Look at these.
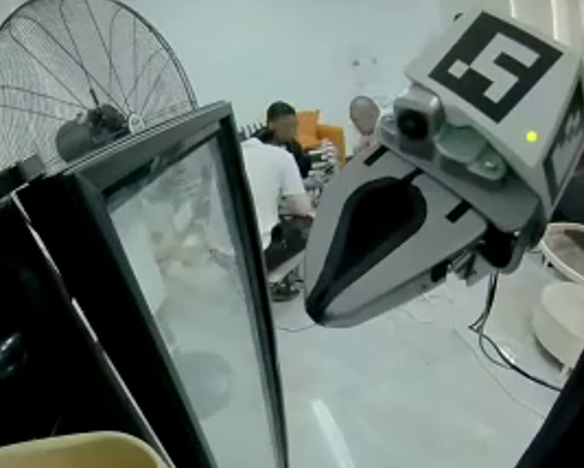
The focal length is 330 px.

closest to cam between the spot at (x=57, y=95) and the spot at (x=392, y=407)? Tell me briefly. Should be the spot at (x=57, y=95).
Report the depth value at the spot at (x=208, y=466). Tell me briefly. 11.8 inches or so.
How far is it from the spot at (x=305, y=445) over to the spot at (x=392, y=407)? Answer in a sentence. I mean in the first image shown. It's about 15.0 inches.
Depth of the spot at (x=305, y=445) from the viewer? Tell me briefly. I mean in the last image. Looks like 41.3 inches.
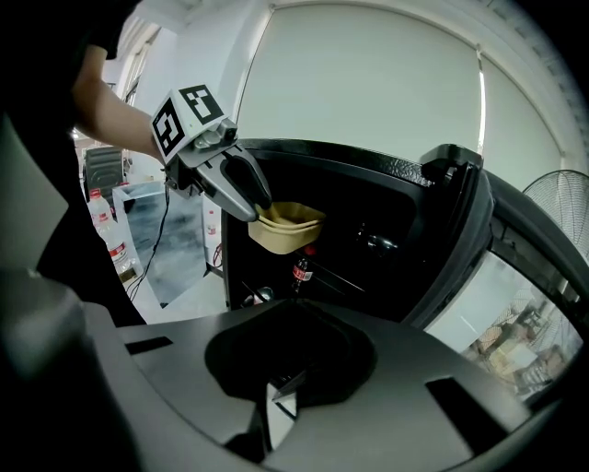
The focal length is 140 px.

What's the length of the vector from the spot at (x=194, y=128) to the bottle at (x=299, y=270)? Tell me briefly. approx 14.6 inches
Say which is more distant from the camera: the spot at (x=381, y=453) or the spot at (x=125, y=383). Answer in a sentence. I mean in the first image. The spot at (x=381, y=453), it's more distant.
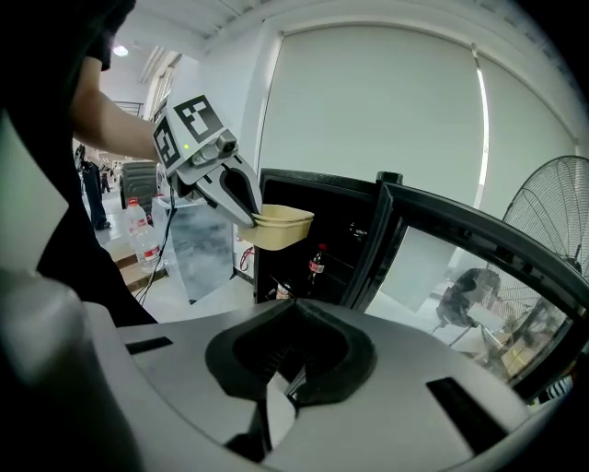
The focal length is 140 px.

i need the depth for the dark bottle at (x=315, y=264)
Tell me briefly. Somewhere near 19.3 inches.
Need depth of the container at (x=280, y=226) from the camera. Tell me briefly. Roughly 8.3 inches.
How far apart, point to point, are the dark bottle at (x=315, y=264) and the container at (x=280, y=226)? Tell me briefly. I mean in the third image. About 12.6 inches.
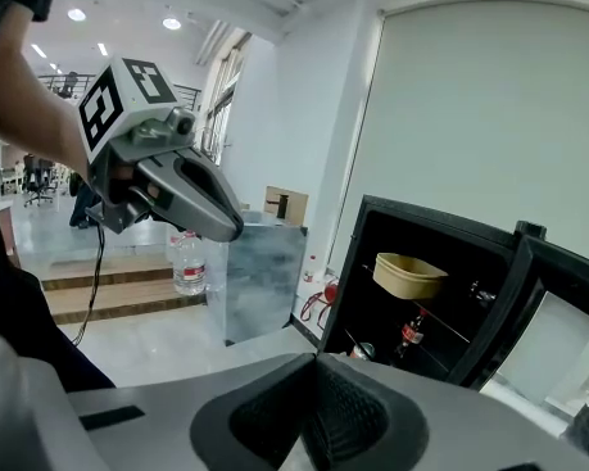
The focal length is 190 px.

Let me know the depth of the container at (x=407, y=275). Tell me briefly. Maybe 12.5 inches.
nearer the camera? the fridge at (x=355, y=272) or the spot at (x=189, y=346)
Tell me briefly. The fridge at (x=355, y=272), I think.
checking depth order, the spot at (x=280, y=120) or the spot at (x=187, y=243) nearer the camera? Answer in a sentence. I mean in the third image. The nearer one is the spot at (x=187, y=243).
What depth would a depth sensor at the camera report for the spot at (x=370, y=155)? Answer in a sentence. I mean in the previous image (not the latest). It's 33.4 inches away.
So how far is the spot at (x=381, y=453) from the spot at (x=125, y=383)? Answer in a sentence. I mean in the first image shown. I'd say 43.6 inches.
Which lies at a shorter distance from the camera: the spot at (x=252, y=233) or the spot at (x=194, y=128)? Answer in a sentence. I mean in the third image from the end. The spot at (x=194, y=128) is closest.
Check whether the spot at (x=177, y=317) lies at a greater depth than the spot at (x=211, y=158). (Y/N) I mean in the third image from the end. Y.
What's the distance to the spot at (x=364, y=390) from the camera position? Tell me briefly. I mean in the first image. About 50.8 inches from the camera.
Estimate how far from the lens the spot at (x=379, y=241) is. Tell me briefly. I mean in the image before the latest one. Roughly 6.4 inches.
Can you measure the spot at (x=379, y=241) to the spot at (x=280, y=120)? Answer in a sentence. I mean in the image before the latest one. It's about 52.2 inches.
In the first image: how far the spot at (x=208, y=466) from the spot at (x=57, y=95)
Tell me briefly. Roughly 39.1 inches.
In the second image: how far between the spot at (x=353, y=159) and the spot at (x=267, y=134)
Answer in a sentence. I get 39.6 inches.
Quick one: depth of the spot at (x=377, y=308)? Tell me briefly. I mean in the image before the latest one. Roughly 7.6 inches from the viewpoint.
